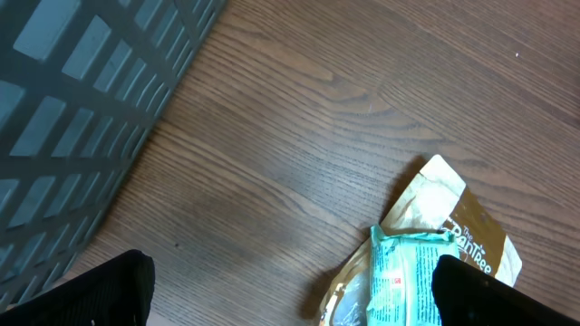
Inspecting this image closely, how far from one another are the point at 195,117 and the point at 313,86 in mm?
118

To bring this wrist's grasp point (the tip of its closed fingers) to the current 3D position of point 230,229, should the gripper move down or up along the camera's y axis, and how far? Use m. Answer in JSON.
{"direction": "down", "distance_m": 0.029}

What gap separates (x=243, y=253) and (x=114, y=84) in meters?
0.18

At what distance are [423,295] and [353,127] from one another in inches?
6.40

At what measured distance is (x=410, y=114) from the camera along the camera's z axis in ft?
0.98

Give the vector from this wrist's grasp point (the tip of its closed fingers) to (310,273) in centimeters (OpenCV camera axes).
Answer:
(1.9, 7.4, 19.1)

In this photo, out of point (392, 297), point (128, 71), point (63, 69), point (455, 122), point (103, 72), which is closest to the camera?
point (63, 69)

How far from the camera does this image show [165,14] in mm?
175

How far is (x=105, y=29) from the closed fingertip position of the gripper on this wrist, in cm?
13.1

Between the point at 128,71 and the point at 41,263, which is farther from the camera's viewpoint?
the point at 41,263

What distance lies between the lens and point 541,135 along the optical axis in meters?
0.31

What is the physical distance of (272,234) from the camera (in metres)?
0.28

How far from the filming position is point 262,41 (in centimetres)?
28.8

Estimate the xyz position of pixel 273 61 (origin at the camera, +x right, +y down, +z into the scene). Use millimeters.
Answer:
(-18, -101, 289)

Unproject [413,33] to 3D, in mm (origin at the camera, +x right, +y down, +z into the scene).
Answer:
(127, -134, 303)

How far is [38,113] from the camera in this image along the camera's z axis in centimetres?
12.0

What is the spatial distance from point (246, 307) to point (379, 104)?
0.24 metres

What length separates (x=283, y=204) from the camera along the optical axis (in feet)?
0.94

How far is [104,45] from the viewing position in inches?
5.41

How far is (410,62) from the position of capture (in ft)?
0.99

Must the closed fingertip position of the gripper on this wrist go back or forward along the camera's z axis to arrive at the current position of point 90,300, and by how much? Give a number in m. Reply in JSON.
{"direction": "back", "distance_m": 0.026}

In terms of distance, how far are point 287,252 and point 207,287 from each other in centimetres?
8.2

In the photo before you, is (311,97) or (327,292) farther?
(311,97)

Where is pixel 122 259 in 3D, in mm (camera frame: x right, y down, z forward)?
(-48, 27, 83)

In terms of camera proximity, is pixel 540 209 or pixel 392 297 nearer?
pixel 392 297

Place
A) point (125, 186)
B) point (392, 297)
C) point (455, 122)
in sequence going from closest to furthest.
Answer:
point (392, 297) → point (125, 186) → point (455, 122)

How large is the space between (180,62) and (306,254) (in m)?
0.21
